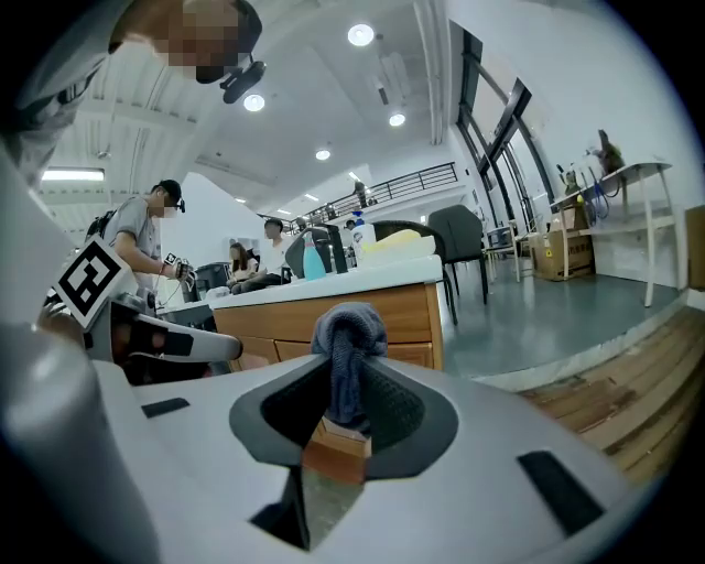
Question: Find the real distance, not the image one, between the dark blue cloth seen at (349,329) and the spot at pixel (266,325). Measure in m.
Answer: About 0.27 meters.

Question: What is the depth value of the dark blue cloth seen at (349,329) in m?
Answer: Its depth is about 0.10 meters.

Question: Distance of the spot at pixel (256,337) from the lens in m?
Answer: The depth is 0.32 meters.

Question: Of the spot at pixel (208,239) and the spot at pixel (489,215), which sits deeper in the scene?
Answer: Looks like the spot at pixel (489,215).

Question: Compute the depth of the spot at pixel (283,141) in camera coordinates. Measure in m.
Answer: It's roughly 4.20 meters from the lens.

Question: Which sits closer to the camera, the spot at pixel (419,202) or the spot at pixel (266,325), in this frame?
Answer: The spot at pixel (266,325) is closest.

